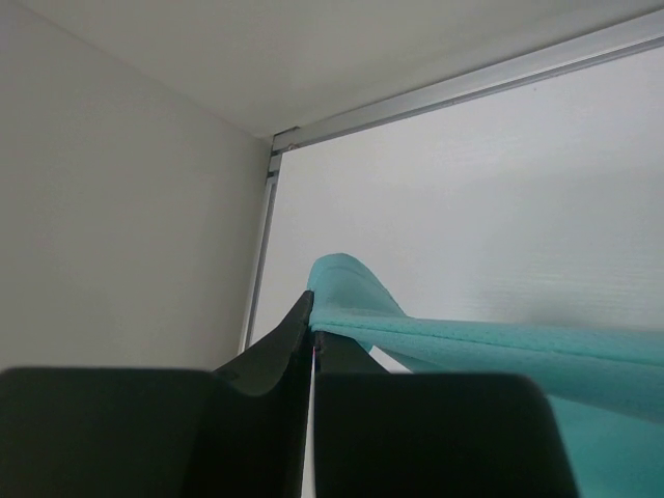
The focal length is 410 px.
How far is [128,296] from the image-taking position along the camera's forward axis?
0.405 metres

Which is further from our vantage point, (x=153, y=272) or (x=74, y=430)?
(x=153, y=272)

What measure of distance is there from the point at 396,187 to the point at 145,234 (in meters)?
0.261

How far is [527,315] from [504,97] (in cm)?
17.2

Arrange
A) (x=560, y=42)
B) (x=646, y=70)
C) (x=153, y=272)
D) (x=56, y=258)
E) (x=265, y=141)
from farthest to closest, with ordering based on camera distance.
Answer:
(x=265, y=141)
(x=153, y=272)
(x=56, y=258)
(x=560, y=42)
(x=646, y=70)

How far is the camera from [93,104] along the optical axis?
0.387m

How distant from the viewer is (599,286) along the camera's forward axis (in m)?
0.246

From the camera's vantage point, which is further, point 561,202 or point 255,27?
point 255,27

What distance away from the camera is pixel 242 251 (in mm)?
514

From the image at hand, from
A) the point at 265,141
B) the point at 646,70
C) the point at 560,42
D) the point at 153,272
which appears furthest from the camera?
the point at 265,141

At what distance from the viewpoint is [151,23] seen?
346mm

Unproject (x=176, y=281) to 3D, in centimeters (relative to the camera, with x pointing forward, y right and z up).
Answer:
(44.6, -17.0, -3.2)

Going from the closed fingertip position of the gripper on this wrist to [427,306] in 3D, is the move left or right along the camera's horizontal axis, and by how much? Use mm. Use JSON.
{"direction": "right", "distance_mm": 80}

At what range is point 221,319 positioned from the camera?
486 millimetres

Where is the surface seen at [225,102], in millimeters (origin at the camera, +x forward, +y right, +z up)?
(462, -121, 171)

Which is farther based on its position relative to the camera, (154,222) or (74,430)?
(154,222)

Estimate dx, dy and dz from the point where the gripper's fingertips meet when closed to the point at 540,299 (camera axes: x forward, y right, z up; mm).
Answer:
(116, 142, -14)

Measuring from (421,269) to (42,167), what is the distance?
339mm

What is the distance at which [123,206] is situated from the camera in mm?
405

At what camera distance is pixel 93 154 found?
0.385 m

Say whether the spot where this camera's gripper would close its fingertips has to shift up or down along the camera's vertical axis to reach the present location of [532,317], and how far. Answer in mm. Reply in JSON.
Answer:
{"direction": "down", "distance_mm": 26}

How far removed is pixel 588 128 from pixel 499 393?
30.4 cm

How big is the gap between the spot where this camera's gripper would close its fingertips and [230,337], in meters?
0.373

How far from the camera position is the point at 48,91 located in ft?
1.174

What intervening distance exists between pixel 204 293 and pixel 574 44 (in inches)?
16.55

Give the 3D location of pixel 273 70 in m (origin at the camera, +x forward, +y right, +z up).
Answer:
(0.394, -0.057, 0.177)

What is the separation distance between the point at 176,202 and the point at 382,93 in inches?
9.81
